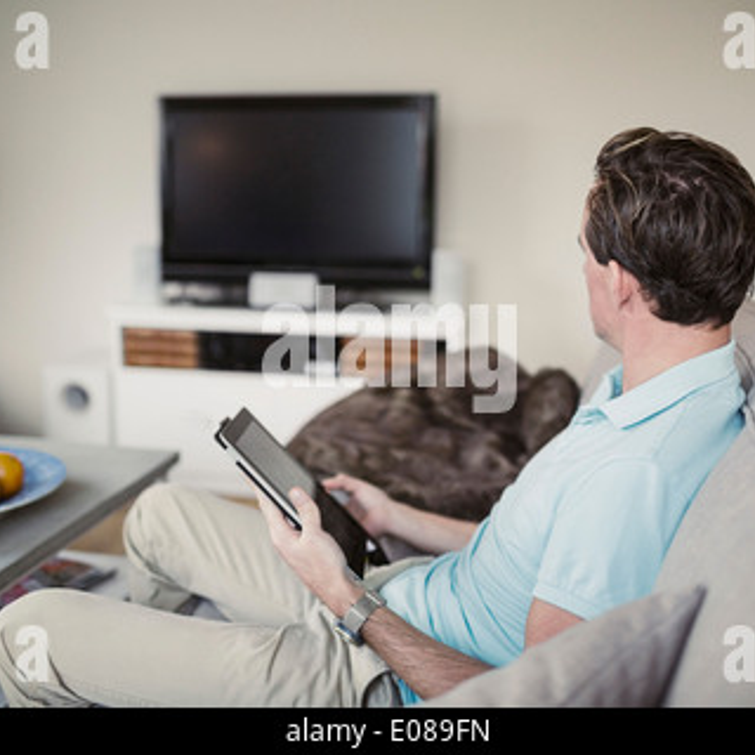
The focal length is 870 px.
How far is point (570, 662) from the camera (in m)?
0.610
